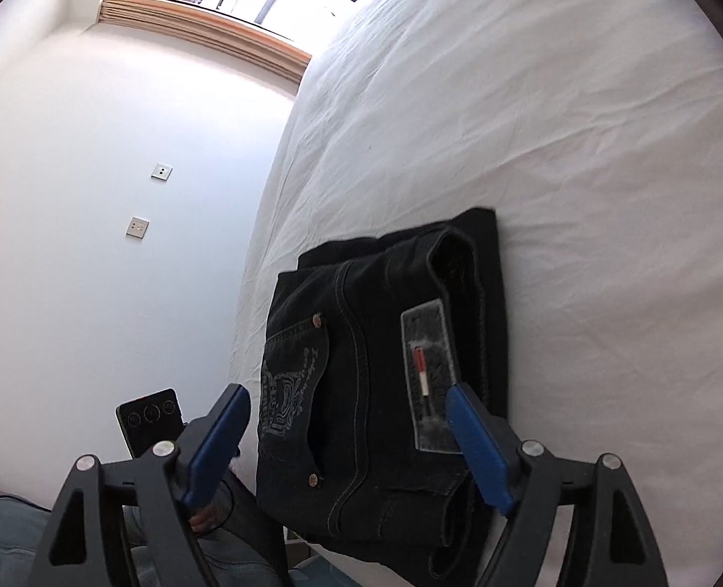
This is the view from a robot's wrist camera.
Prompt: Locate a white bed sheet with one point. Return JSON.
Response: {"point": [572, 168]}

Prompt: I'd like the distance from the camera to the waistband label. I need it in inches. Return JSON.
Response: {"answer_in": 6.3}

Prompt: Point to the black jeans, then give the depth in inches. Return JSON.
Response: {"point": [376, 386], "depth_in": 7.4}

